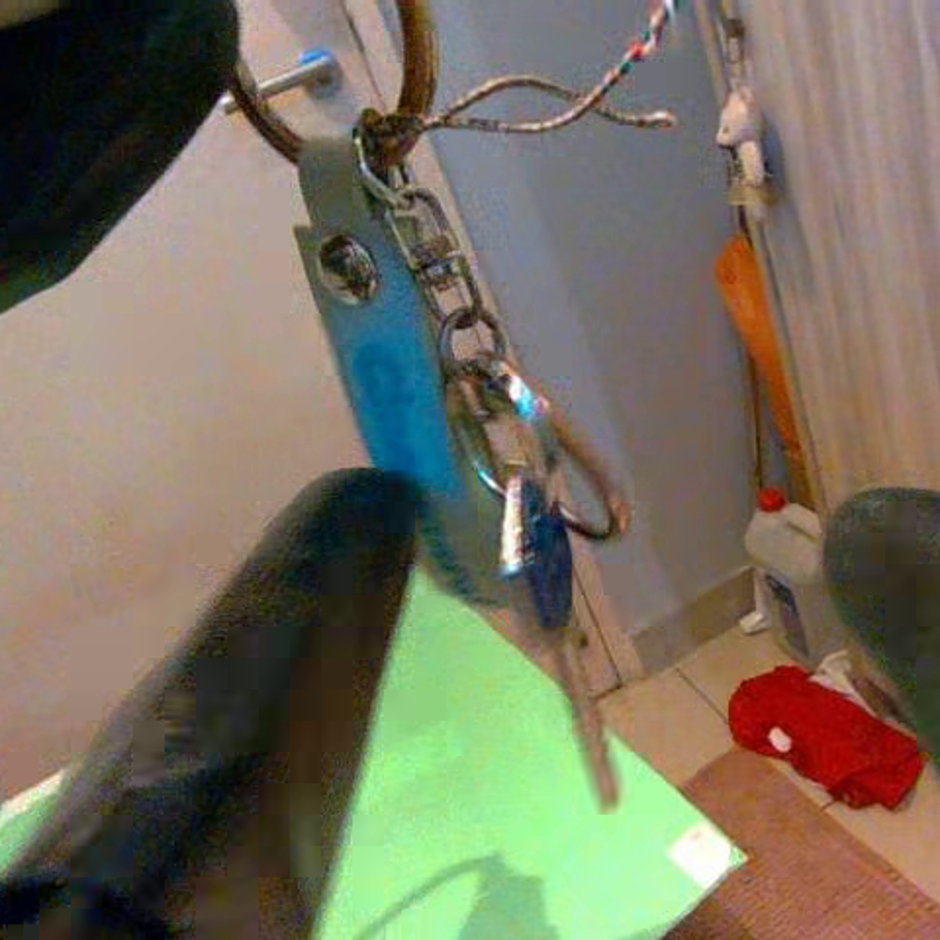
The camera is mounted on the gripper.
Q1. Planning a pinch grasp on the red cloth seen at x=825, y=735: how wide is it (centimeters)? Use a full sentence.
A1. The physical width of the red cloth seen at x=825, y=735 comes out to 12.4 cm.

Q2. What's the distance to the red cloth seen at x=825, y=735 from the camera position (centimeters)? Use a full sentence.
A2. Measured from the camera, the red cloth seen at x=825, y=735 is 100.9 cm away.

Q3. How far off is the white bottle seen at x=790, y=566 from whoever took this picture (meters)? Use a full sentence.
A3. The white bottle seen at x=790, y=566 is at a depth of 1.061 m.

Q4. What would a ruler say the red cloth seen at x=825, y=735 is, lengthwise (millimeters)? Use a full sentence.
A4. Measured end to end, the red cloth seen at x=825, y=735 is approximately 266 mm.

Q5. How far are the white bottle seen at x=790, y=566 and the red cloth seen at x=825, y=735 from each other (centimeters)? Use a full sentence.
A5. In the real scene, the white bottle seen at x=790, y=566 and the red cloth seen at x=825, y=735 are separated by 21.8 cm, point to point.

